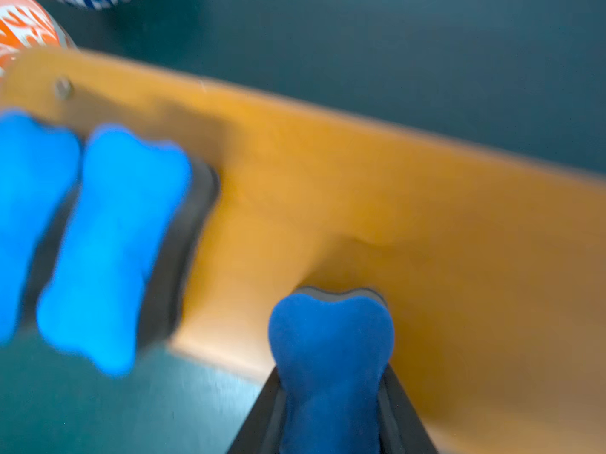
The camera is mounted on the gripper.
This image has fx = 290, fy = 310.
Farther one, the spot at pixel <572, 321> or the spot at pixel <78, 24>? the spot at pixel <78, 24>
Which is further off, the spot at pixel <41, 435> or the spot at pixel <492, 343>? the spot at pixel <41, 435>
Guess how far the spot at pixel <101, 315> is from the lens. 9.3 cm
